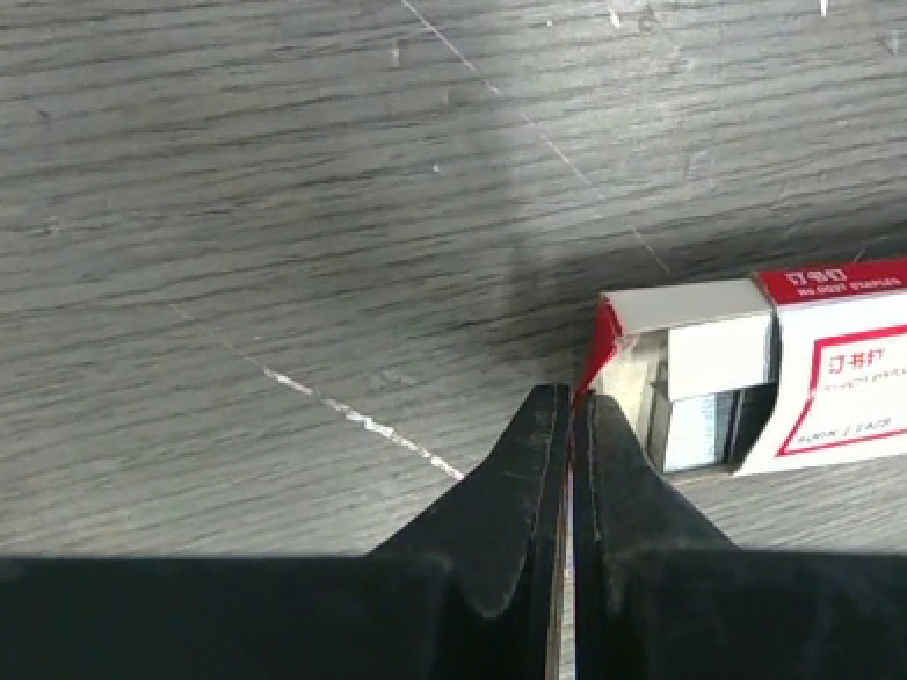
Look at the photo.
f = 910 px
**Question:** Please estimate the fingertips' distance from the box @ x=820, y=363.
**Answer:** Around 4.3 centimeters, I'd say.

